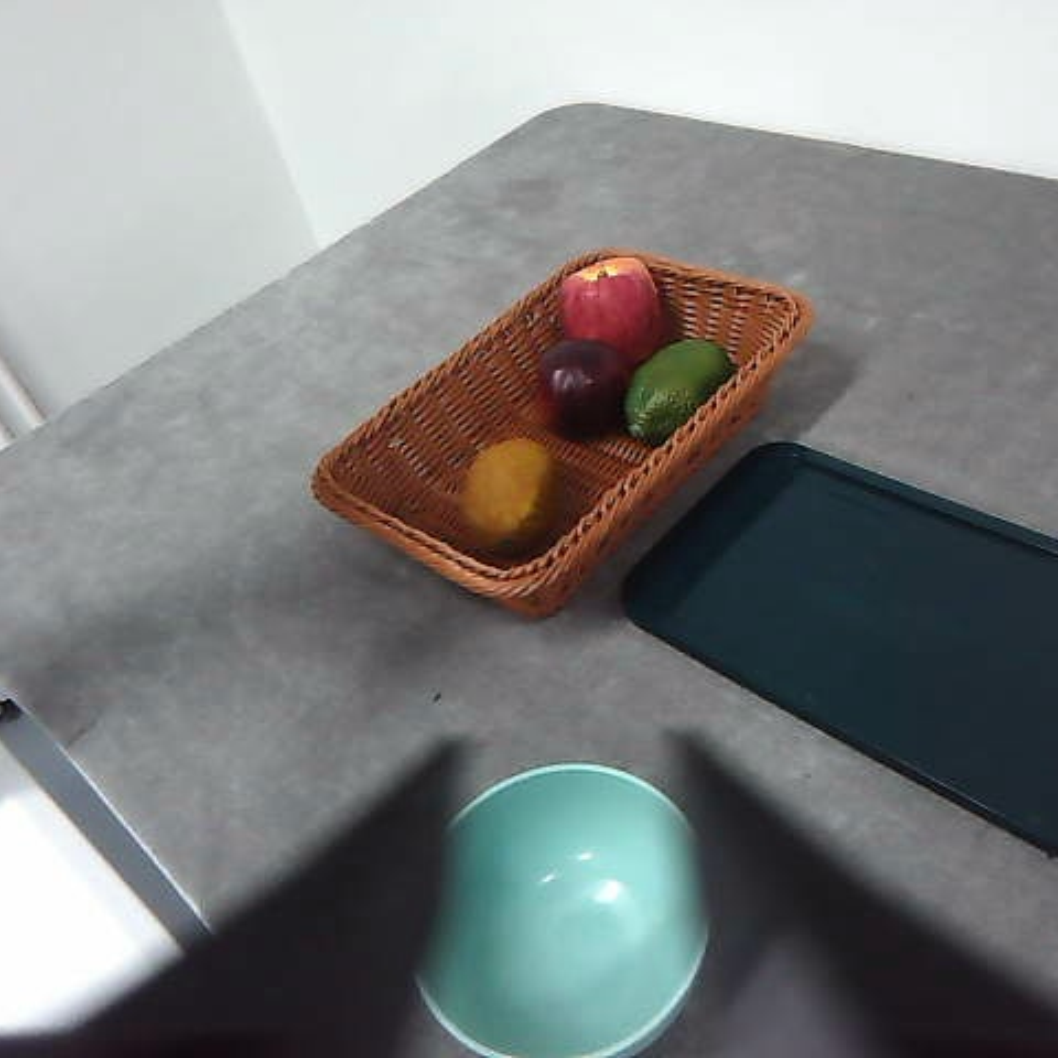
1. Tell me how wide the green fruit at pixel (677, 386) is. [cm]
4.3 cm wide.
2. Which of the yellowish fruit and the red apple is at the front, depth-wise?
The yellowish fruit, it seems.
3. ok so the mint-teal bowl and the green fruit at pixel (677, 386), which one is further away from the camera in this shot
It's the green fruit.
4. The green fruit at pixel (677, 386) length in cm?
Probably 7.7 cm.
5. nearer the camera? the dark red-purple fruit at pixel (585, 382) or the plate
I'd say the plate.
